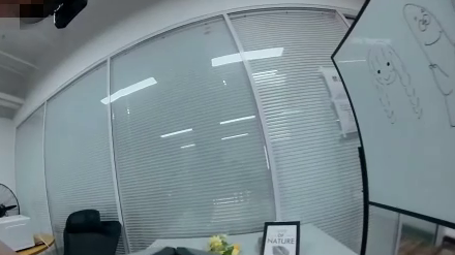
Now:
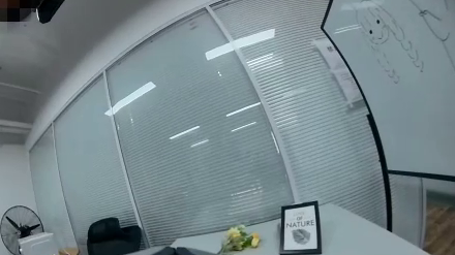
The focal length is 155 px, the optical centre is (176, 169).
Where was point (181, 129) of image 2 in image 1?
[175, 129]
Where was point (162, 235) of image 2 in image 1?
[142, 234]
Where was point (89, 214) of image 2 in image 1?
[69, 202]
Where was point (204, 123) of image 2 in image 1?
[198, 126]
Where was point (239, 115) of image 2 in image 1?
[234, 124]
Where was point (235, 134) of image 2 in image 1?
[226, 142]
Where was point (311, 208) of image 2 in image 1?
[293, 227]
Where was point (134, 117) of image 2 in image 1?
[131, 109]
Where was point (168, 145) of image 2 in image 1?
[159, 141]
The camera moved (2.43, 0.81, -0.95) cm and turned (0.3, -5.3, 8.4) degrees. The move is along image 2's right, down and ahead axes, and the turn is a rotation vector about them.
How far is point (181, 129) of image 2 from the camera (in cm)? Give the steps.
Same point in image 1: (175, 129)
Lens distortion: small
With the camera's turn undone = (175, 129) rotated by (-0.3, 5.3, -8.4) degrees = (184, 129)
Disparity in x = 184 - 181 = 3 px, too small to triangulate
Estimated depth ~ 105.9 cm
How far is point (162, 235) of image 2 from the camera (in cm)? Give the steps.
Same point in image 1: (142, 234)
Lens distortion: small
With the camera's turn undone = (142, 234) rotated by (-0.3, 5.3, -8.4) degrees = (166, 237)
Disparity in x = 166 - 162 = 4 px, too small to triangulate
Estimated depth ~ 114.4 cm
